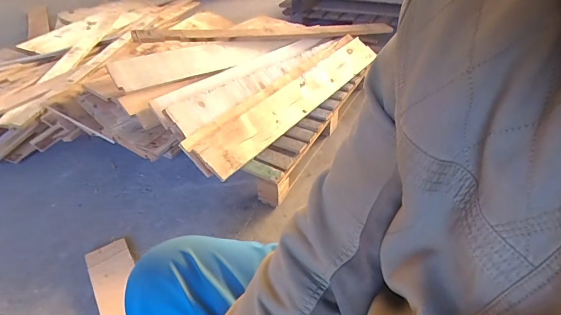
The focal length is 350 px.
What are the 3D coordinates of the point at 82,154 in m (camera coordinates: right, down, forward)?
(-0.753, -0.013, 1.342)

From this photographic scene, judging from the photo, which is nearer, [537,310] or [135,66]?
[537,310]

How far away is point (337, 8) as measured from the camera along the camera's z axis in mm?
2120

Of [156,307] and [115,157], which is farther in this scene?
[115,157]

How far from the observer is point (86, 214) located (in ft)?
3.771

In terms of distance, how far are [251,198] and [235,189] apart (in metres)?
0.071

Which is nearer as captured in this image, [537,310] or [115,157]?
[537,310]

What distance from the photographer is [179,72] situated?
1.220 m

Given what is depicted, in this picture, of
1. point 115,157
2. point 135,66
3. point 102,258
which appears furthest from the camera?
point 115,157

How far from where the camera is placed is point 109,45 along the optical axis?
5.183 ft

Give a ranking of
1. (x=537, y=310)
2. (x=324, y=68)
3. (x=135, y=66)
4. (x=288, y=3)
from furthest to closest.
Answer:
(x=288, y=3) > (x=324, y=68) > (x=135, y=66) > (x=537, y=310)

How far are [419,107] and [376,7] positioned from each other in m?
2.114

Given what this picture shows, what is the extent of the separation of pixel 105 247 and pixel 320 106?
871 millimetres

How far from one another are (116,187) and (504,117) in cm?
127.0

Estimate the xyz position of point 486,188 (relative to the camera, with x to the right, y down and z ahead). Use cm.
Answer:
(11.2, 1.7, 19.2)

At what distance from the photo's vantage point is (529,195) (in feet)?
0.582

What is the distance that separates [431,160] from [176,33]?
122.3 cm

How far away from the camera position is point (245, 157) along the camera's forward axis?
1.130m

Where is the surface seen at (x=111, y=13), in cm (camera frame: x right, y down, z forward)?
(-89.5, -76.6, 187.6)

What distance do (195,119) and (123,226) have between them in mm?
410

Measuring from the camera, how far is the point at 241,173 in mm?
1230

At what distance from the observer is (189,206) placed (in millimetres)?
1193

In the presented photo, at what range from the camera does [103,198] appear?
1.213 meters
